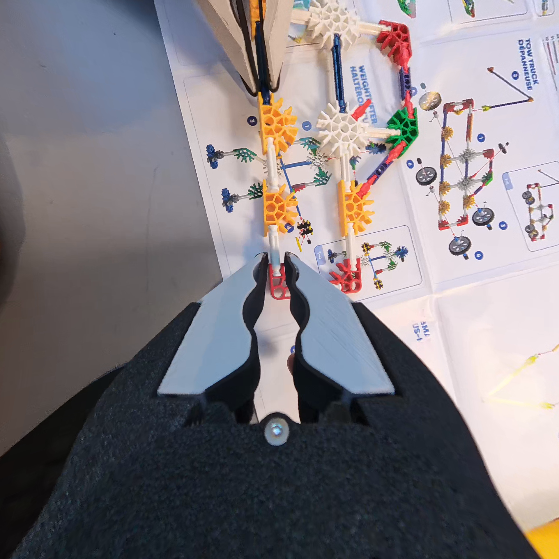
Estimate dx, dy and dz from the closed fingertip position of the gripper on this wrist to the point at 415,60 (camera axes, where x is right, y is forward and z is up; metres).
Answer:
(0.102, 0.024, 0.151)

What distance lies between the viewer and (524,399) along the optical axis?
17.9cm

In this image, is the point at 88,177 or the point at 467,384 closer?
the point at 88,177

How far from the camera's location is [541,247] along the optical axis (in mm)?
186

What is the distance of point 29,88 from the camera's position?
0.14m

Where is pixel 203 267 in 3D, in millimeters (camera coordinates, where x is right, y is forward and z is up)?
(-50, 155, 8)

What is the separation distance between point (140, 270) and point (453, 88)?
26.5cm

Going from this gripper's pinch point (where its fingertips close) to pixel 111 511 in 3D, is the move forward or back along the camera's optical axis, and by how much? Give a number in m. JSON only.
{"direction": "back", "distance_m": 0.112}

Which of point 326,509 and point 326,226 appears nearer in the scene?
point 326,509

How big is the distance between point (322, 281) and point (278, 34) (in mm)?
134

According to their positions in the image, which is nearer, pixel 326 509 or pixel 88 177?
pixel 326 509

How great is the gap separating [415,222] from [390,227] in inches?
0.82

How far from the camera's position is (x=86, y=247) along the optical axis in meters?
0.15

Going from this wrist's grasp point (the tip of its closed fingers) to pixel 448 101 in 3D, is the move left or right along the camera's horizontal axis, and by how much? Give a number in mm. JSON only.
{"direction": "right", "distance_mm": 130}

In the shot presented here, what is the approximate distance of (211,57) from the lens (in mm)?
159

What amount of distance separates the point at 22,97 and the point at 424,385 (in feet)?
0.84

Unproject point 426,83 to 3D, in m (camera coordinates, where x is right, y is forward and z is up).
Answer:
(0.111, 0.178, 0.149)

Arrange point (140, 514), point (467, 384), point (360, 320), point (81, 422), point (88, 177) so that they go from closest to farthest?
point (140, 514)
point (360, 320)
point (81, 422)
point (88, 177)
point (467, 384)

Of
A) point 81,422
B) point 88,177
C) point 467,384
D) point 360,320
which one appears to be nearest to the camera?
point 360,320

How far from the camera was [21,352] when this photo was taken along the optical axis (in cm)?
14.0

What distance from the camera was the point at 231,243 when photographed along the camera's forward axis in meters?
0.16

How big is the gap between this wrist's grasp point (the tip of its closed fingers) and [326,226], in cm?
4.3

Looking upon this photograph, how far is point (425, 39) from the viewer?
0.585 ft

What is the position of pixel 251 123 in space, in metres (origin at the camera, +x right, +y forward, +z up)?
(-0.020, 0.161, 0.107)

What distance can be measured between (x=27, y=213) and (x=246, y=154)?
0.456 feet

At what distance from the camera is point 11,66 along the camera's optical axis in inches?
5.63

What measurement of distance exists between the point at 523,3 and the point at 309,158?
0.22 m
